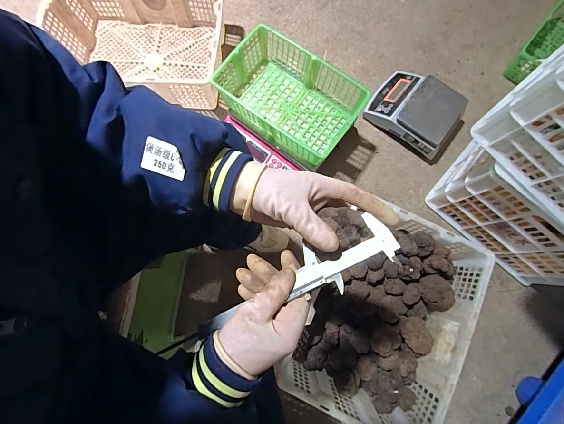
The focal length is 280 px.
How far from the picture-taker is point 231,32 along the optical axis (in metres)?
0.936

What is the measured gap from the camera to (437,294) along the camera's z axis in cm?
65.0

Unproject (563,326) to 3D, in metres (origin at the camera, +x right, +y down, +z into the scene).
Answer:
(0.750, 0.303, 0.744)

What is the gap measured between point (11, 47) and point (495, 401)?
3.577ft

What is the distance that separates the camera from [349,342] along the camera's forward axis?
699mm

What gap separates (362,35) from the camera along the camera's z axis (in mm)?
953

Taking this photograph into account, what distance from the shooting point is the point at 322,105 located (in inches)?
30.28

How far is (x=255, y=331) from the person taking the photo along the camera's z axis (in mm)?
252

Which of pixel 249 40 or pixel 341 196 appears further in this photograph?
pixel 249 40

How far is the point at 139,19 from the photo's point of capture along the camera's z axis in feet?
2.947

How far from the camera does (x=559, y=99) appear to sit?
1.368ft

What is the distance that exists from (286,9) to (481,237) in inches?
37.55

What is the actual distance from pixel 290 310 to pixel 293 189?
119 mm

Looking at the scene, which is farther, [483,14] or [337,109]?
[483,14]

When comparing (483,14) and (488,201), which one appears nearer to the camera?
(488,201)

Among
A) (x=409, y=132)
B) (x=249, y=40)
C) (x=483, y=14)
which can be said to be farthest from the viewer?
(x=483, y=14)

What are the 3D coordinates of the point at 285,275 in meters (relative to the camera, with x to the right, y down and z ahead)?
(0.003, 0.063, 0.281)

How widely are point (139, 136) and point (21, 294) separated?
0.149 metres

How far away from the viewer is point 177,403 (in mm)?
229

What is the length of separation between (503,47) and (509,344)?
95.3cm

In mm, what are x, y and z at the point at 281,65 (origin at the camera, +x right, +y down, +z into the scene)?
(-2, -413, 791)

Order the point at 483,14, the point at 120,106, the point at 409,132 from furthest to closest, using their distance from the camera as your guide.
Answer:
the point at 483,14 → the point at 409,132 → the point at 120,106

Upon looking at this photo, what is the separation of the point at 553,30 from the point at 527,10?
12.4 cm
